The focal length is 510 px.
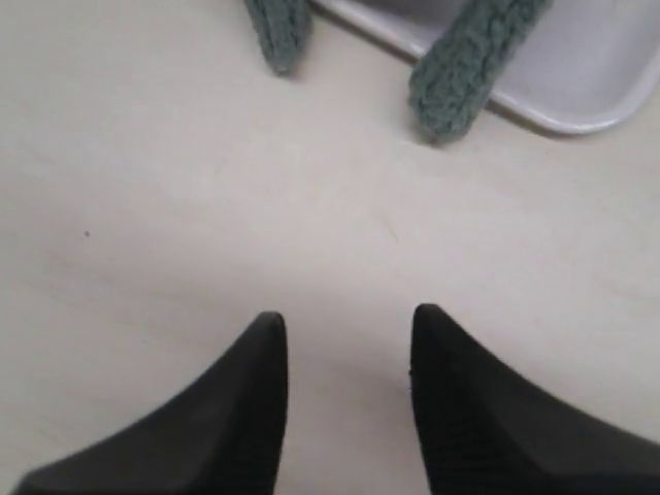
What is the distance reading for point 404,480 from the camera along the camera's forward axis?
0.218 meters

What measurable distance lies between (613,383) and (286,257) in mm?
148

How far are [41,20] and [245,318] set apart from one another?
0.565 feet

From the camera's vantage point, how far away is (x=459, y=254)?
0.223 metres

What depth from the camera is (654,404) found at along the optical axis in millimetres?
212

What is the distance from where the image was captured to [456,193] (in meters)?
0.225

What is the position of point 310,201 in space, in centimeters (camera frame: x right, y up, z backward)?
(-0.8, 1.2, -23.1)

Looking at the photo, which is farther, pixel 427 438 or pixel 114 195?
pixel 114 195

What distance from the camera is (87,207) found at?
239 millimetres

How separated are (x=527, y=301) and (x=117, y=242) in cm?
18.6

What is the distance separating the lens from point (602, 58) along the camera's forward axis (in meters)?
0.220

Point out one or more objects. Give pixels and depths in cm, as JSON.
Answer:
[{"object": "tray", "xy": [588, 72], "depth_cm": 22.0}]

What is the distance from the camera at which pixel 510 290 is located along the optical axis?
0.220 meters

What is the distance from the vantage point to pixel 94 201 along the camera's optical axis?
239 millimetres

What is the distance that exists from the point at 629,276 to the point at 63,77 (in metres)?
0.269

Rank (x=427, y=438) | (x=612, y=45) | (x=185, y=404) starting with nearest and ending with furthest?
(x=185, y=404) < (x=427, y=438) < (x=612, y=45)

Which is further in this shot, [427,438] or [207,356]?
[207,356]

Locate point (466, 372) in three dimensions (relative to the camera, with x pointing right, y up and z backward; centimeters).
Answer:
(2.3, -2.4, -8.4)
